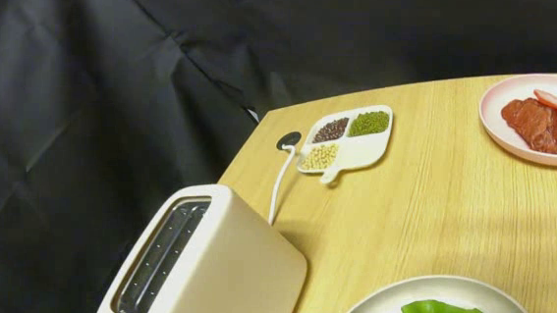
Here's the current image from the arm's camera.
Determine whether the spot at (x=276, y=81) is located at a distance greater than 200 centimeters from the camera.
nope
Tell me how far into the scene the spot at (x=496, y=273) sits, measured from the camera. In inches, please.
9.0 inches from the camera.
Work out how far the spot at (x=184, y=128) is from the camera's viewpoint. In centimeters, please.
99.5 centimeters from the camera.
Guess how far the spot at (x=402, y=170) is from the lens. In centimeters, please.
I'd say 41.1 centimeters.
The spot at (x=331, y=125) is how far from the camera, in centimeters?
Approximately 58.1 centimeters.
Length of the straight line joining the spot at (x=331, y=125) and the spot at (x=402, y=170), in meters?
approx 0.203 meters
